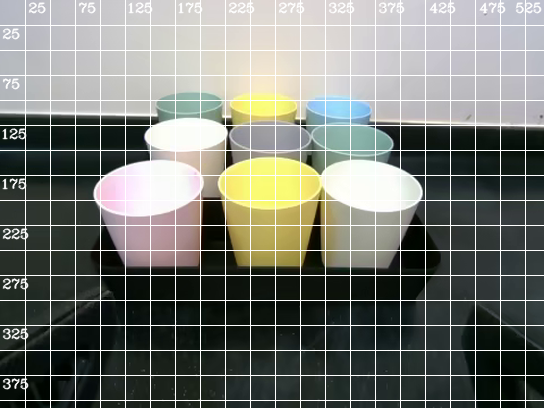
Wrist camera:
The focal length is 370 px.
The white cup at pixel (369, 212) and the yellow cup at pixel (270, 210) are 3 inches apart.
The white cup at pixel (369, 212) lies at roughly 10 inches from the camera.
